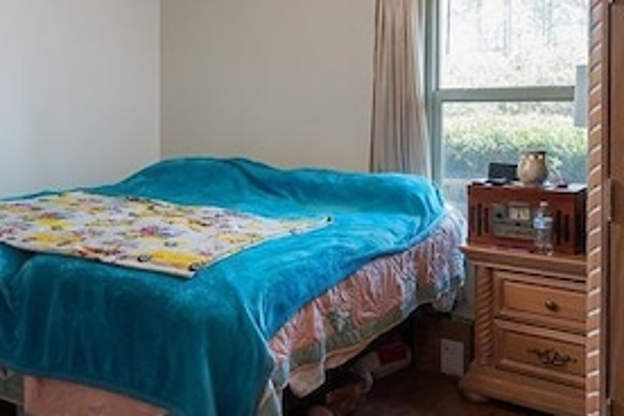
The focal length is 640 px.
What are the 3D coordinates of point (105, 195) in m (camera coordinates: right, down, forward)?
(-1.12, -0.07, 3.37)

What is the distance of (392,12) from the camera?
339 cm

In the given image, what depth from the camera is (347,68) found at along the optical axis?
3679mm

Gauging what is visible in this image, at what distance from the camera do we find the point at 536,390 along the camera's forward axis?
284 centimetres

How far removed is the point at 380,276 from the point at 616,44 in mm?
1674

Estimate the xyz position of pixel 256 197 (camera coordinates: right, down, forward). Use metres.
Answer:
(-0.31, -0.07, 3.50)

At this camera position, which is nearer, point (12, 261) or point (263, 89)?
point (12, 261)

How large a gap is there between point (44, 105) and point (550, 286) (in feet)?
9.19

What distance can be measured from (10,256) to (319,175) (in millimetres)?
1704

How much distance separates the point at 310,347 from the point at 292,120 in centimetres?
206

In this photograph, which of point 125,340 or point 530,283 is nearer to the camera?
point 125,340

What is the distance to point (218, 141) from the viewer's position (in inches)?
166

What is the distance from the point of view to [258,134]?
404 cm

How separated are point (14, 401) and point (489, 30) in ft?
8.98

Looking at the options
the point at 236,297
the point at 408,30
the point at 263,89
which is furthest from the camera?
the point at 263,89

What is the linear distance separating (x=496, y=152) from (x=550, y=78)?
452 millimetres

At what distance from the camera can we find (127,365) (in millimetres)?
1831

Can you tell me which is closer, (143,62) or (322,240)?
(322,240)

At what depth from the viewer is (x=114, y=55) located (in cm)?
403

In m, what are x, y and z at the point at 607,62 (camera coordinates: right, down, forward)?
(0.41, -0.21, 0.95)

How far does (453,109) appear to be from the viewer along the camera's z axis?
3.50m

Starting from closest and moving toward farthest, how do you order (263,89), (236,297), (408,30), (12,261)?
(236,297) → (12,261) → (408,30) → (263,89)

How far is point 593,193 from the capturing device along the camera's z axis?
3.30 ft
